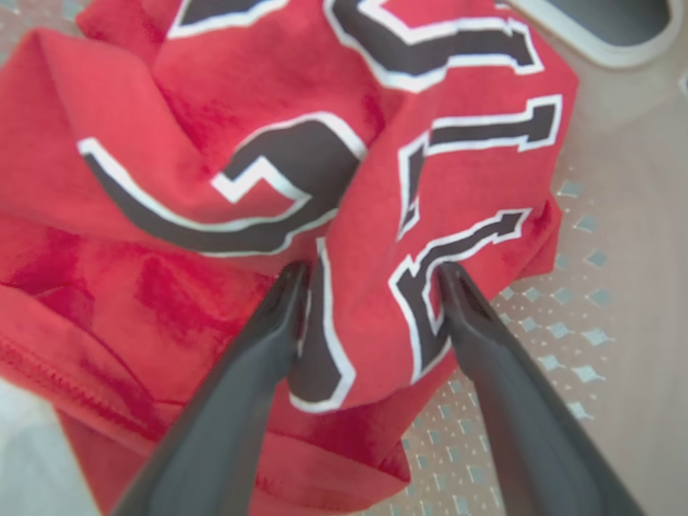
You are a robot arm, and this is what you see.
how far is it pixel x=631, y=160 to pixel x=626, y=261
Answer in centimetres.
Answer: roughly 2.7 cm
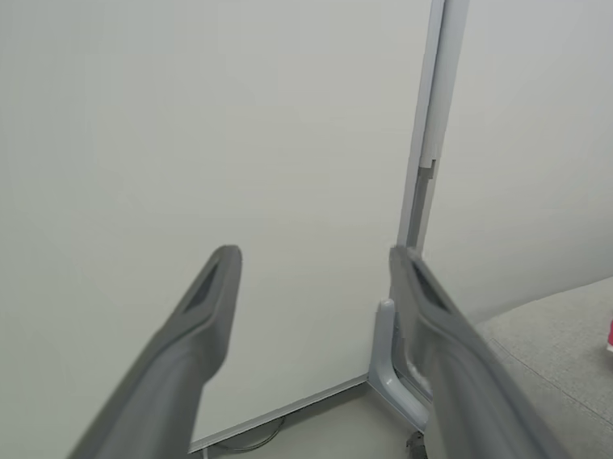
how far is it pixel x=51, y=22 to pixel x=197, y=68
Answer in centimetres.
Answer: roughly 14.0 cm
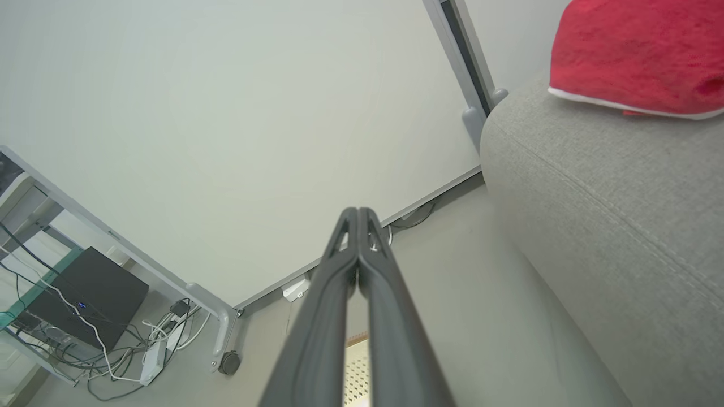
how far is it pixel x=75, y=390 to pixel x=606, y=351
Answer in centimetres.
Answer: roughly 219.2 cm
